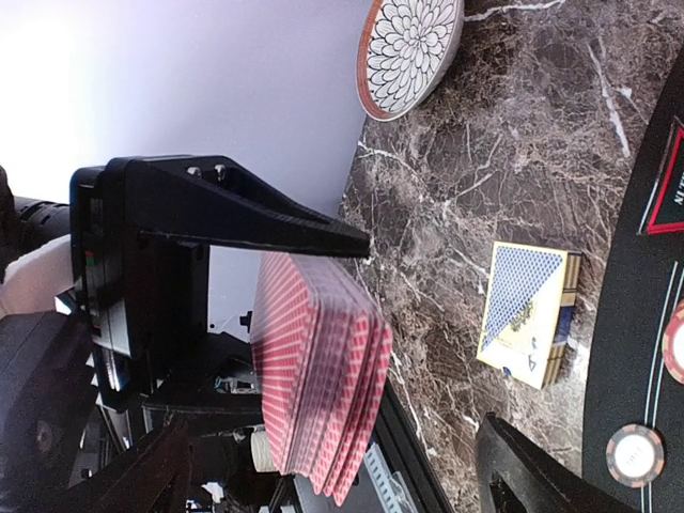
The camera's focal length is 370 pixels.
depth separation point x=100, y=383 to point x=560, y=52 ... 7.8 cm
farther one between point x=361, y=412 and point x=269, y=195 ... point x=269, y=195
point x=295, y=96 camera depth ... 49.4 cm
